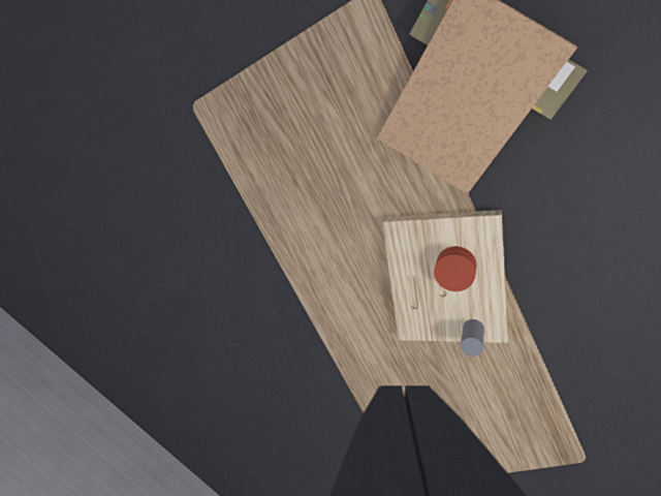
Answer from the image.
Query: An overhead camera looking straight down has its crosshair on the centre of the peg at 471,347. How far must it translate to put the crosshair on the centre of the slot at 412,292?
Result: About 7 centimetres
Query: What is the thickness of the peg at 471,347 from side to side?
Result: About 2 centimetres
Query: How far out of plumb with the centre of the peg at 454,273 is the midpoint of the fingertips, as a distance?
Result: About 12 centimetres
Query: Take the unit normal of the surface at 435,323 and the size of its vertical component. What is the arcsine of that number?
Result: About 90°
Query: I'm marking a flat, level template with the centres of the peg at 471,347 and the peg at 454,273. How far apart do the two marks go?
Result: About 7 centimetres
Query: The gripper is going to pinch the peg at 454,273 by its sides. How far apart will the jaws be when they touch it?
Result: About 4 centimetres
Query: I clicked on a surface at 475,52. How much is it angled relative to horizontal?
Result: About 9°
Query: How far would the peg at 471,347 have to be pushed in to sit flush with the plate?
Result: About 3 centimetres
